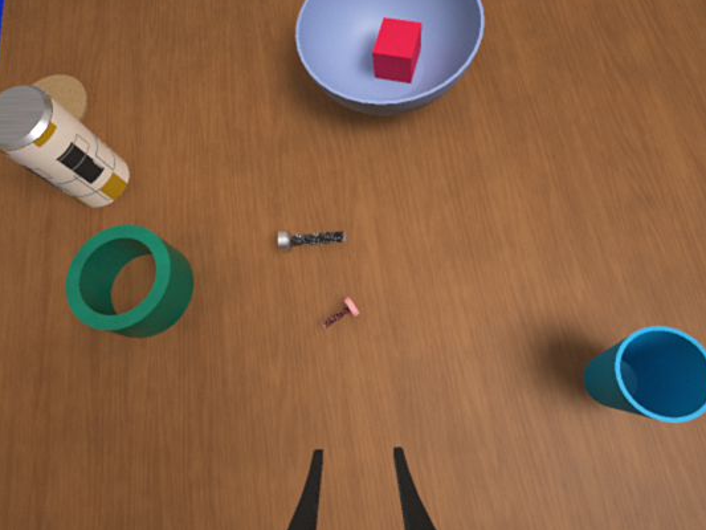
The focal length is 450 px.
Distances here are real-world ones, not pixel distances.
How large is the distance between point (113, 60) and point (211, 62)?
129 millimetres

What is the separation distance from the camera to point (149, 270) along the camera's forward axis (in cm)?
47.2

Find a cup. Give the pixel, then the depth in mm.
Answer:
(655, 375), 358 mm

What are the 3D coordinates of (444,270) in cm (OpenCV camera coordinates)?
(8.9, 0.6, 43.5)

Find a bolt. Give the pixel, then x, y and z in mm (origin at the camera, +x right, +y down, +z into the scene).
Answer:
[342, 313], at (-10, 46, 421)

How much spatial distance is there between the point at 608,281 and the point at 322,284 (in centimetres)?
27.0

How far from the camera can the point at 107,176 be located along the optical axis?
0.474 meters

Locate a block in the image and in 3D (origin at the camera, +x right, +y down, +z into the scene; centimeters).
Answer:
(396, 49), at (4.5, -22.1, 47.0)

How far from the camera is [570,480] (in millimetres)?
366

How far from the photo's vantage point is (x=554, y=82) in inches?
19.10

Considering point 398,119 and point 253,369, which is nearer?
point 253,369

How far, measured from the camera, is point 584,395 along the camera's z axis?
1.265 feet

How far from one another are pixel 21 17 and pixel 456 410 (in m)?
0.729

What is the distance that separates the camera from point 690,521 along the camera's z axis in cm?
34.8

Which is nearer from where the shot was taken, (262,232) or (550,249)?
(550,249)

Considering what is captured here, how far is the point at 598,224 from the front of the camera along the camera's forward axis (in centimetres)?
43.1

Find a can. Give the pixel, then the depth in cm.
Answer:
(54, 146), 40.9 cm

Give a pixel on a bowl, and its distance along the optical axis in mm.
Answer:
(355, 21), 516 mm

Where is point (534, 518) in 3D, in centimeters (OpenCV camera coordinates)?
(15.0, 21.0, 36.1)

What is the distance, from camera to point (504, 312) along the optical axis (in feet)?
1.365

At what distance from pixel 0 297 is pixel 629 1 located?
0.759 metres

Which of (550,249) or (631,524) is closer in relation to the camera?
(631,524)
